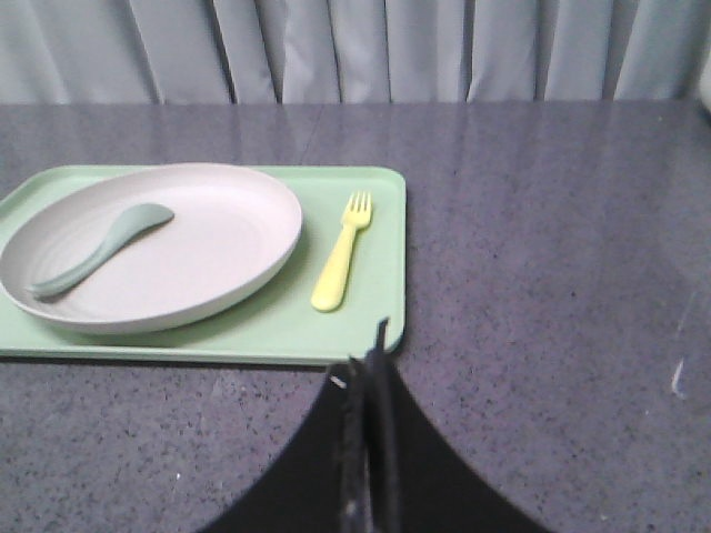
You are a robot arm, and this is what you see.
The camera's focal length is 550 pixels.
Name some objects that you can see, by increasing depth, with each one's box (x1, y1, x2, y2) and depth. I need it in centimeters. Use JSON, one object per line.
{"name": "green tray", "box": [0, 165, 405, 365], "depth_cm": 37.4}
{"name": "yellow fork", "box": [311, 192, 372, 312], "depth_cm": 38.9}
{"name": "grey-green plastic utensil", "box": [28, 203, 174, 299], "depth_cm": 46.4}

